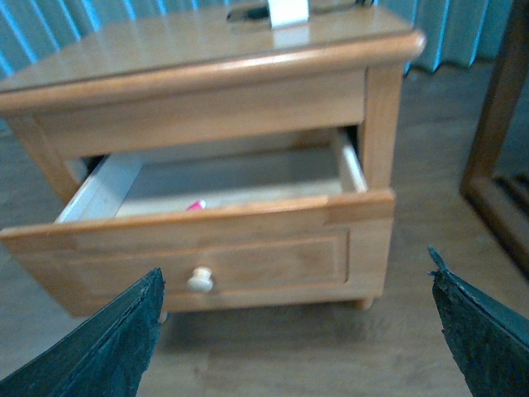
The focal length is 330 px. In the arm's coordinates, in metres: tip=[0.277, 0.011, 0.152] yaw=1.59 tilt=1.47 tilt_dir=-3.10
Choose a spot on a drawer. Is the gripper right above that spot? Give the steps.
Drawer: at (248, 248)
Where the gripper would land: below the picture
Gap right in the picture ≈ -0.047 m
Gap up in the picture ≈ 0.162 m
Picture right, in the arm's axes = (cos(yaw), sin(yaw)) = (cos(1.59), sin(1.59)) = (-0.019, 1.000)
Picture up, in the arm's axes = (-sin(yaw), cos(yaw)) = (-1.000, -0.019)
Move = gap right × picture right + gap up × picture up = -0.047 × (-0.019, 1.000) + 0.162 × (-1.000, -0.019) = (-0.161, -0.050) m
New position = tip + move = (0.277, 0.011) + (-0.161, -0.050) = (0.116, -0.039) m
Length of the move = √((-0.161)² + (-0.050)²) = 0.169 m
Lined up (within 0.02 m)? 0.169 ≥ 0.02, so no
